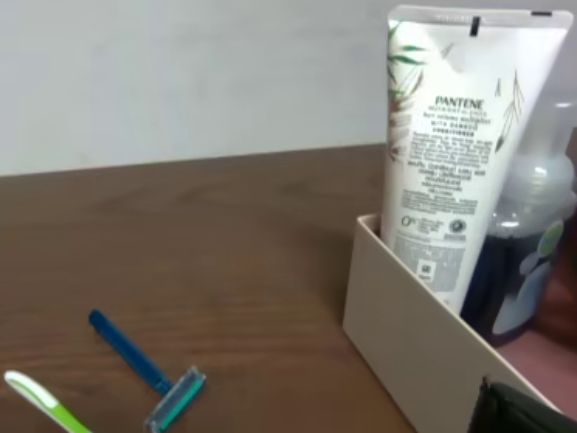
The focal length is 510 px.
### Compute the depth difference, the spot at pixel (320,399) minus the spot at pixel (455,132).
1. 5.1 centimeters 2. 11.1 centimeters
1

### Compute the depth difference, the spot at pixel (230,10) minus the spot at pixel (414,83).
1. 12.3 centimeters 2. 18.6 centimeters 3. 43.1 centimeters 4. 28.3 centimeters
4

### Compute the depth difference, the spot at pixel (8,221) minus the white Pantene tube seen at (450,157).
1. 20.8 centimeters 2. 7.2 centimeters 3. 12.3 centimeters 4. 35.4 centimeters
1

